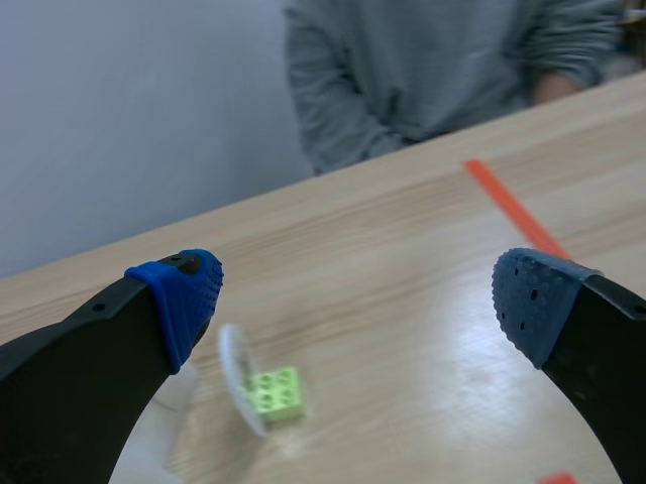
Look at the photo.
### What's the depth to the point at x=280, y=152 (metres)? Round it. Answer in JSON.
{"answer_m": 0.86}

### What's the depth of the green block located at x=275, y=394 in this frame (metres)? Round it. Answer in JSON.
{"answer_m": 0.30}

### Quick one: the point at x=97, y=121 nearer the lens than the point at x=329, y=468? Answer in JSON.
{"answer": false}

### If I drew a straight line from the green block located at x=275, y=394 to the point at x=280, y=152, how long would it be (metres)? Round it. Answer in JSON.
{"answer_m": 0.65}

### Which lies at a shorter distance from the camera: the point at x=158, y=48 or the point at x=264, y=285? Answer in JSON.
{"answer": "point at x=264, y=285"}

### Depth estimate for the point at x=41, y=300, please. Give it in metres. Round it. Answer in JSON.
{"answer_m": 0.47}

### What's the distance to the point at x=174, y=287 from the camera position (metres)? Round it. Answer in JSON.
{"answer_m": 0.10}

